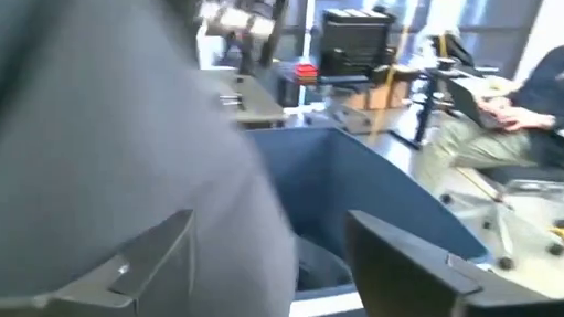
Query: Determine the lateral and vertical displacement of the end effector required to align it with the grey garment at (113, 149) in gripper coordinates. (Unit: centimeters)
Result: left by 5.0 centimeters and up by 2.2 centimeters
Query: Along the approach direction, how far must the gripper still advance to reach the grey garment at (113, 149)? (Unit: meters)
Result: 0.006 meters
